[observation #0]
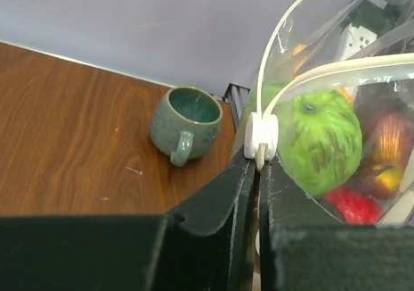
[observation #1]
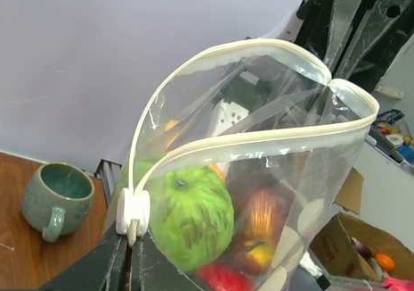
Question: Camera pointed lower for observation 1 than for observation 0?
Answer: no

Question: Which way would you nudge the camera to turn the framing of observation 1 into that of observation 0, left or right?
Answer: left

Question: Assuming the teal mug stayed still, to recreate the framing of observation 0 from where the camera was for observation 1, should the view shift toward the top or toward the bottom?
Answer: toward the bottom

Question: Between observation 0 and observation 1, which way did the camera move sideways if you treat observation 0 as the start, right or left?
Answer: right

